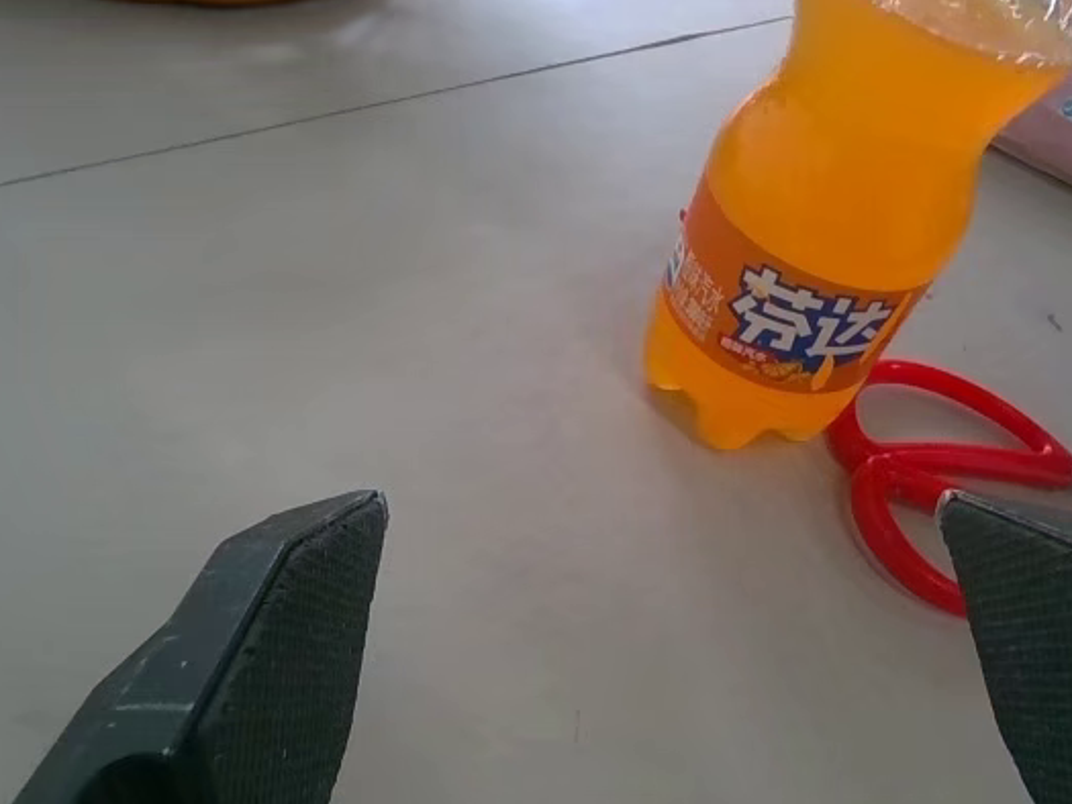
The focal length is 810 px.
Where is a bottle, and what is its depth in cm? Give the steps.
Position in the image: (834, 217)
Edges: (737, 109), (952, 250)
Apparent size = √((952 - 737)² + (250 - 109)²) = 257 px
Actual size ≈ 5.5 cm
Depth = focal length × actual size / apparent size = 810 × 5.5 / 257 = 17.3 cm
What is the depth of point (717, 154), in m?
0.174
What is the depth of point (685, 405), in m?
0.215
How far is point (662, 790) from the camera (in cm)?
14.8
